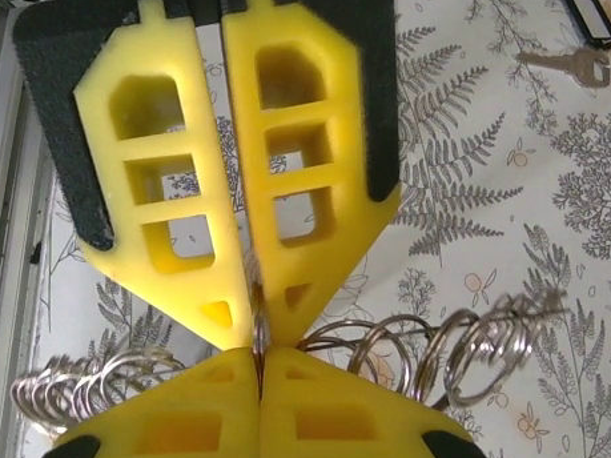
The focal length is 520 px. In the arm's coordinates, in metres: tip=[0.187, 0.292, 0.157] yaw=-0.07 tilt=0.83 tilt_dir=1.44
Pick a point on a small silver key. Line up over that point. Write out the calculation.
Small silver key: pixel (582, 64)
Where the gripper would land: (236, 385)
Gap right in the picture ≈ 0.199 m
Gap up in the picture ≈ 0.166 m
Picture right, in the arm's axes = (cos(yaw), sin(yaw)) = (cos(-0.07), sin(-0.07)) = (0.998, -0.070)
Picture up, in the arm's axes = (-sin(yaw), cos(yaw)) = (0.070, 0.998)
Move = gap right · picture right + gap up · picture up = 0.199 · (0.998, -0.070) + 0.166 · (0.070, 0.998) = (0.210, 0.152) m
Target = tip + move = (0.187, 0.292) + (0.210, 0.152) = (0.397, 0.444) m
Distance to move = √(0.210² + 0.152²) = 0.259 m
Already lined up (within 0.02 m)? 0.259 ≥ 0.02, so no
